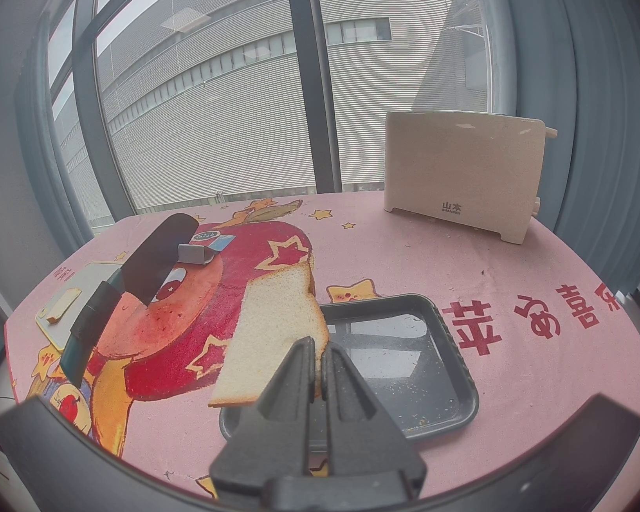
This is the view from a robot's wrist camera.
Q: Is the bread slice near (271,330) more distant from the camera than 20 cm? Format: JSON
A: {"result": false}
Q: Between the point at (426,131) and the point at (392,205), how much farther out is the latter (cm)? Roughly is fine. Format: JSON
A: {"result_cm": 9}
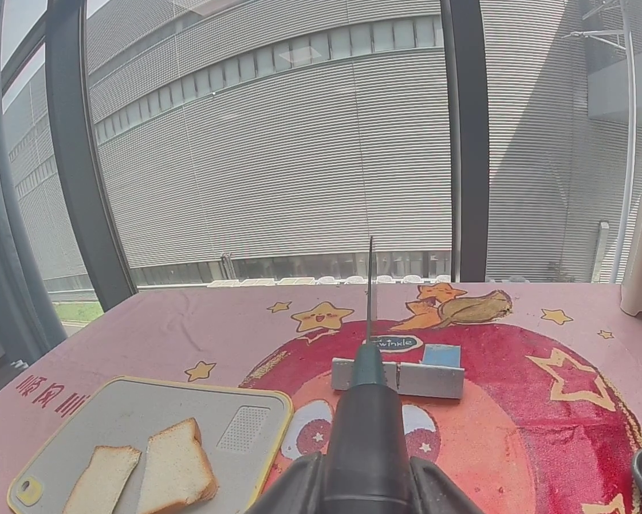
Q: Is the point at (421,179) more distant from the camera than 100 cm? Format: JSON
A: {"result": false}
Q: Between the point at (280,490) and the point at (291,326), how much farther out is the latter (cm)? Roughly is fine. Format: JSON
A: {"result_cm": 33}
